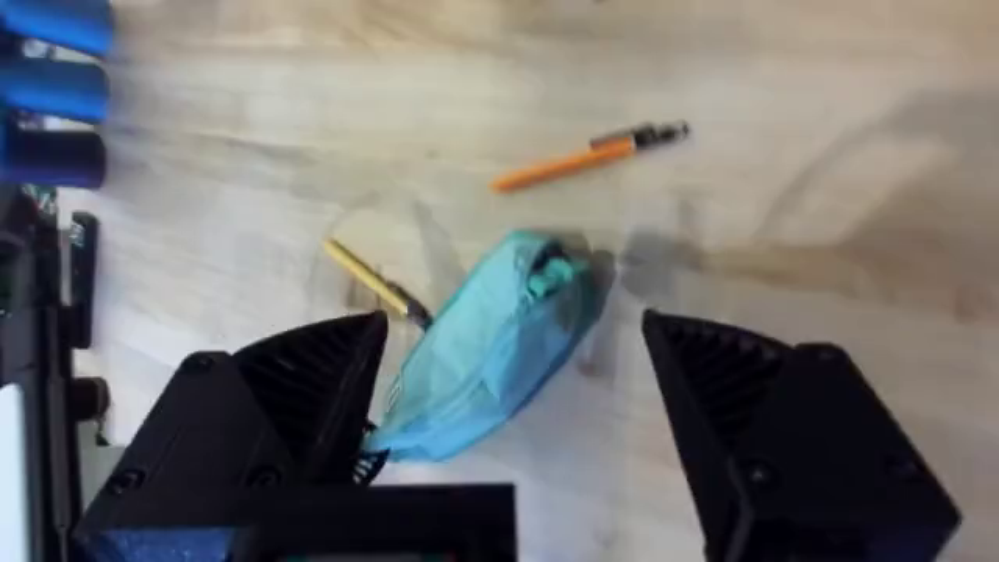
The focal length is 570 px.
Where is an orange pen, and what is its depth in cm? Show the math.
Location: (618, 145)
Edges: (490, 185), (685, 125)
Span in the image = √((685 - 490)² + (185 - 125)²) = 204 px
Actual span ≈ 14.3 cm
Distance = focal length · actual span / span in the image = 570 · 14.3 / 204 = 40.0 cm
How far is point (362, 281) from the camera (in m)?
0.510
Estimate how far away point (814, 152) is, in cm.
32.4
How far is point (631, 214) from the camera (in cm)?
38.1
